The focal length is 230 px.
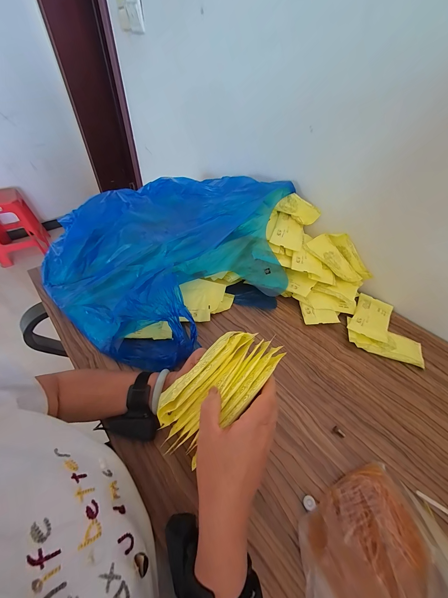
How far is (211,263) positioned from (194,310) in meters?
0.126

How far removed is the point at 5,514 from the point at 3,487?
0.021 meters

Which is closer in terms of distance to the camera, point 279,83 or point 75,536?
point 75,536

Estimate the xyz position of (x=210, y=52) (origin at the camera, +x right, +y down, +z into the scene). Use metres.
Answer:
(-0.064, -1.146, 1.057)

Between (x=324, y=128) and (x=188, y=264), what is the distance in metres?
1.104

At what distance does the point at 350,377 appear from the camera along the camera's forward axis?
0.480m

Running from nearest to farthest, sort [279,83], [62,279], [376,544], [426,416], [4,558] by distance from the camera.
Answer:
[4,558] < [376,544] < [426,416] < [62,279] < [279,83]

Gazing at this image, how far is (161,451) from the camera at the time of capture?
37.5 cm

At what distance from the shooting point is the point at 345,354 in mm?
518

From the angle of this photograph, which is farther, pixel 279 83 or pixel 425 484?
pixel 279 83

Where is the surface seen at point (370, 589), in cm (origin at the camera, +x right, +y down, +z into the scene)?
(17.4, 34.5, 27.0)

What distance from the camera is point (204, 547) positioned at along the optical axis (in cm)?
21.1

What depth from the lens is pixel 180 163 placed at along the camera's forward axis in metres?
1.532

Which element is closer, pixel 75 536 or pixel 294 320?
pixel 75 536

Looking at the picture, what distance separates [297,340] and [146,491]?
402mm

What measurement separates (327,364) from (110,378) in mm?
438

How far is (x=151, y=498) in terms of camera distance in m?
0.347

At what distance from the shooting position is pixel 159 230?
24.70 inches

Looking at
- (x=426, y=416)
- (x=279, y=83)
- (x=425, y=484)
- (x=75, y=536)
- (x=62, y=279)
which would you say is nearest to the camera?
(x=75, y=536)

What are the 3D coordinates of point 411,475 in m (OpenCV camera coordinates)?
(0.302, 0.285, 0.367)

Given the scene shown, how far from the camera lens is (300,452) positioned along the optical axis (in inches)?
15.04

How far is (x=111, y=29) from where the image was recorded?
3.423ft

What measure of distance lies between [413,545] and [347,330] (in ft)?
1.160
